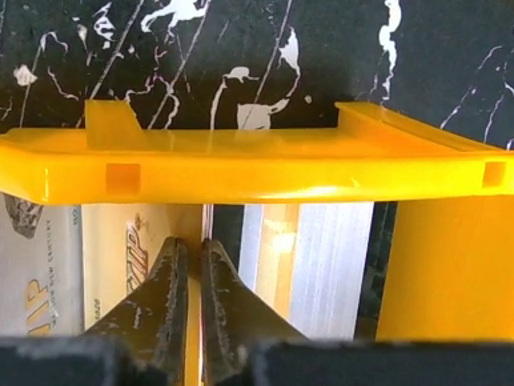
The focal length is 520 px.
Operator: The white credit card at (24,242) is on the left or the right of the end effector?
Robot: Left
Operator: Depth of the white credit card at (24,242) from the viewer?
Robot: About 146 mm
